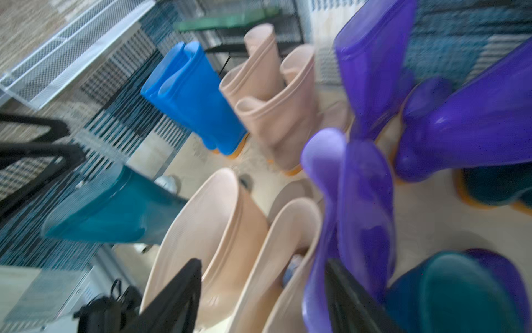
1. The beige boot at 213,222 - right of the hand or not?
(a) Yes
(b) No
b
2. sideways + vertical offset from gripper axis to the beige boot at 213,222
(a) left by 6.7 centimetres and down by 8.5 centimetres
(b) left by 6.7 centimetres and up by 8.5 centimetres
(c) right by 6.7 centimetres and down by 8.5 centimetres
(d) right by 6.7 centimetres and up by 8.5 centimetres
a
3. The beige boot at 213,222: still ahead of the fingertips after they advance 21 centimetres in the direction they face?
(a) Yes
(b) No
b
